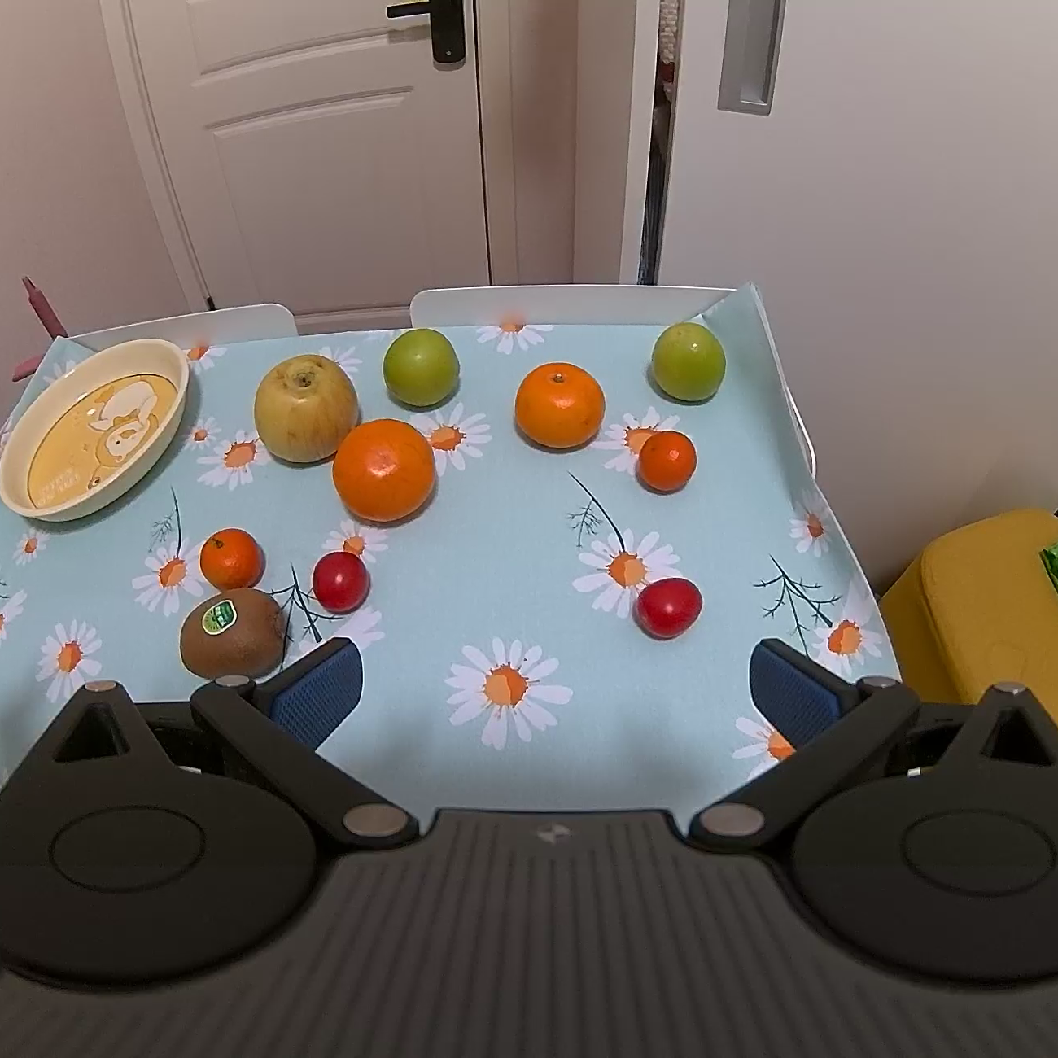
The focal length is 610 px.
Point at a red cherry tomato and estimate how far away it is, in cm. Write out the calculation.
Position in the image: (341, 582)
Endpoints: (341, 551), (341, 613)
Size in the image = 613 − 551 = 62 px
Real size ≈ 3.3 cm
Depth = focal length × real size / size in the image = 610 × 3.3 / 62 = 32.5 cm
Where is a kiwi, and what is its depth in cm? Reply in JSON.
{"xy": [233, 633], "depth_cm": 27.2}
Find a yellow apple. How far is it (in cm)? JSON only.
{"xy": [305, 402], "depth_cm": 35.6}
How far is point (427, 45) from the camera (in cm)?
93.2
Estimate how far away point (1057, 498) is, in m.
0.824
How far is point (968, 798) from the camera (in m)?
0.051
